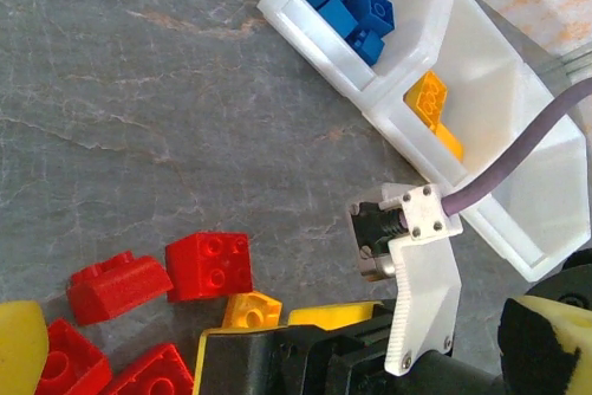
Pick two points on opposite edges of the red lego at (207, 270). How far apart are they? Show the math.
Real size ≈ 3.2 cm
Opposite edges: (205, 233), (210, 297)
Size in the image = √((210 − 205)² + (297 − 233)²) = 64 px
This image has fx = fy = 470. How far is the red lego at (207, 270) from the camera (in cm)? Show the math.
Distance from the camera = focal length × real size ÷ size in the image = 470 × 3.2 ÷ 64 = 23.5 cm
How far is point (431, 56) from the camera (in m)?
0.365
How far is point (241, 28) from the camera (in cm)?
36.5
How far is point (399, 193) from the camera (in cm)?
20.2
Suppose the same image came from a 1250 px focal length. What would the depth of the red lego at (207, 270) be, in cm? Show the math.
Distance from the camera = focal length × real size ÷ size in the image = 1250 × 3.2 ÷ 64 = 62.5 cm
